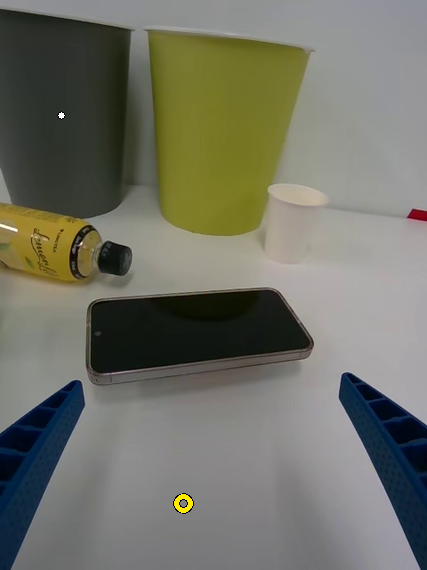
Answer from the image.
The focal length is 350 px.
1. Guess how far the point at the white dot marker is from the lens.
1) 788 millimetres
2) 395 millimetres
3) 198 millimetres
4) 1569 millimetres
2) 395 millimetres
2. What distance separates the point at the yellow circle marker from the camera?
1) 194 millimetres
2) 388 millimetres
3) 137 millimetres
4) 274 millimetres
1) 194 millimetres
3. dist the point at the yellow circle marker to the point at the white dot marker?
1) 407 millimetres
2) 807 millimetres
1) 407 millimetres
